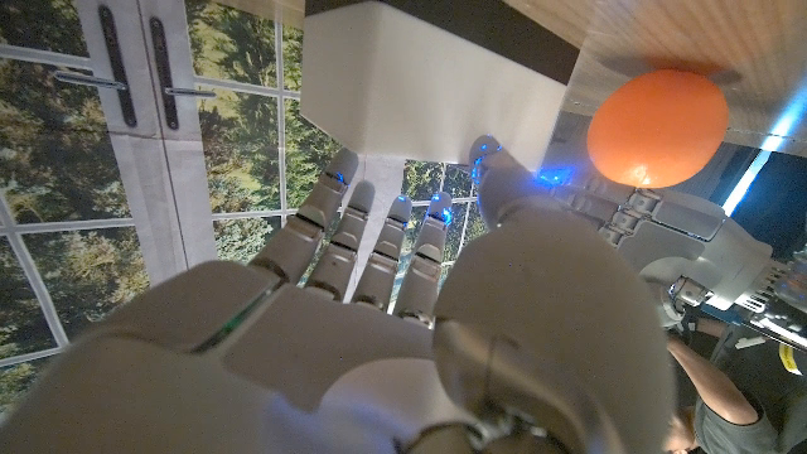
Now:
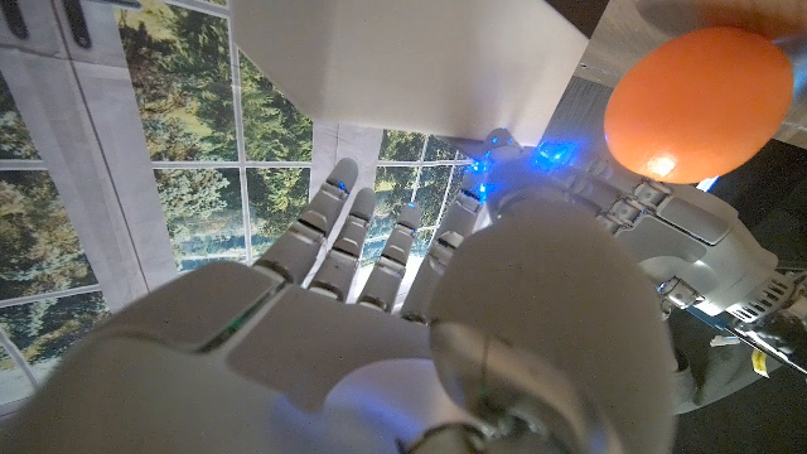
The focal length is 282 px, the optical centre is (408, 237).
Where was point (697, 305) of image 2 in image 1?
[708, 301]
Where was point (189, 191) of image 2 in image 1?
[240, 237]
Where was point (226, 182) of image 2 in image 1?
[270, 228]
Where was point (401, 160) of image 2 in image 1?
[420, 200]
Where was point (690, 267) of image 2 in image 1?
[694, 265]
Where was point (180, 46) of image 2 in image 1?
[241, 120]
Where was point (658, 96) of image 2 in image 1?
[624, 121]
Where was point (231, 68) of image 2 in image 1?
[278, 134]
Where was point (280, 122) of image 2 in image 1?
[316, 175]
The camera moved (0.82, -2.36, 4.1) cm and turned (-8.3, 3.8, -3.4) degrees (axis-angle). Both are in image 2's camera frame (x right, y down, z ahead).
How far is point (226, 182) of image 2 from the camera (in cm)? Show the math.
Same point in image 1: (270, 228)
Lens distortion: small
With the camera's turn undone = (270, 228) rotated by (8.3, -3.8, 3.4) degrees = (245, 176)
Parallax in x = 245 - 226 = 19 px
Pixels from centre = 245 - 408 = -163 px
Depth = (focal length × move right - pixels from centre × move ahead) / parallax = (282 × 0.82 - (-163) × 4.1) / 19 = (231.24 - (-668.3)) / 19 = 899.54 / 19 = 47.3 cm
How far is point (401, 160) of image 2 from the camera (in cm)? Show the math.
Same point in image 1: (420, 200)
Lens distortion: small
With the camera's turn undone = (420, 200) rotated by (8.3, -3.8, 3.4) degrees = (405, 158)
Parallax in x = 405 - 401 = 4 px, too small to triangulate
Depth by eye ≈ 65.5 cm
